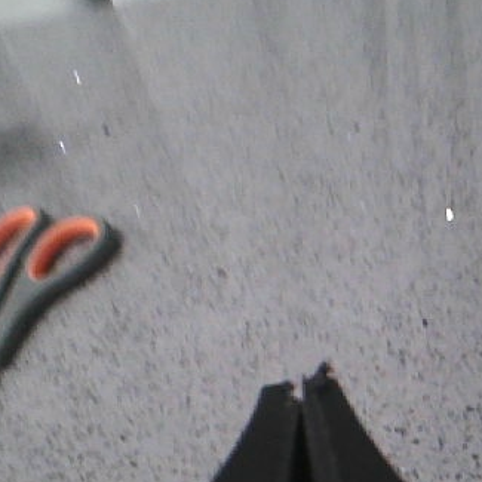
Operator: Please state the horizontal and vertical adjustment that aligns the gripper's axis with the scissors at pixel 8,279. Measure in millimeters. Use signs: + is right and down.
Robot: [-143, 72]
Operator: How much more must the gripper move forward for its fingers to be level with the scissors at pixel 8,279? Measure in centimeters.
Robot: 22.8
